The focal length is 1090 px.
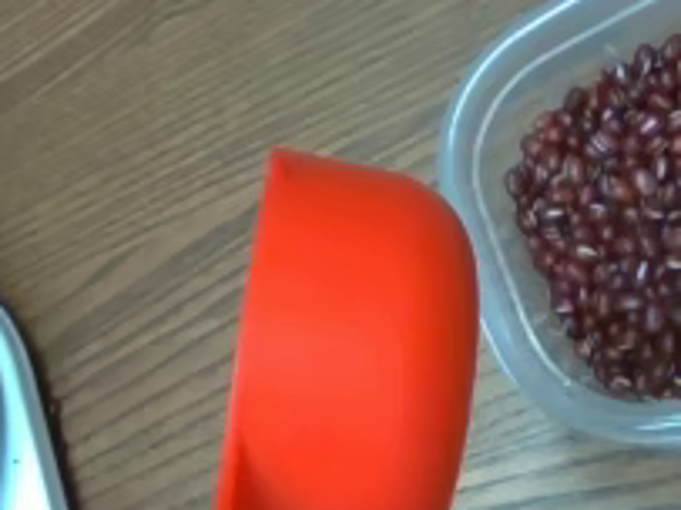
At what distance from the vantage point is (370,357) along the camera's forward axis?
0.364 feet

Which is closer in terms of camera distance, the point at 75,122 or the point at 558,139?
the point at 558,139

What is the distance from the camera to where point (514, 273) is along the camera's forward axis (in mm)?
290

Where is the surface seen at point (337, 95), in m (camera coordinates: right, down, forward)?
(-0.002, -0.055, 0.393)

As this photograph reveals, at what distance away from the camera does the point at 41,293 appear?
42.5cm

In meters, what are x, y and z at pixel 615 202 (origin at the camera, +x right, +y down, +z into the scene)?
(0.073, -0.013, 0.304)

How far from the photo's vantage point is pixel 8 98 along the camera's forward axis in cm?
45.3

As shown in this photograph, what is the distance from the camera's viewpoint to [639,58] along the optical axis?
1.005ft

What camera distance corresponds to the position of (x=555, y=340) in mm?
296

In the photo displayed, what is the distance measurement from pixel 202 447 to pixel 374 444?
282 millimetres

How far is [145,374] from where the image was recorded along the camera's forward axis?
398 millimetres

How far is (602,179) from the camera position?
307 mm

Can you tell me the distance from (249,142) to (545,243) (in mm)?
135

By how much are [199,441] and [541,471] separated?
0.122 meters

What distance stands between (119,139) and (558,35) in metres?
0.194

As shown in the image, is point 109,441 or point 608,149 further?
point 109,441

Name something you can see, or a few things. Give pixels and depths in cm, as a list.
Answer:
- orange plastic scoop (353, 387): 11.0 cm
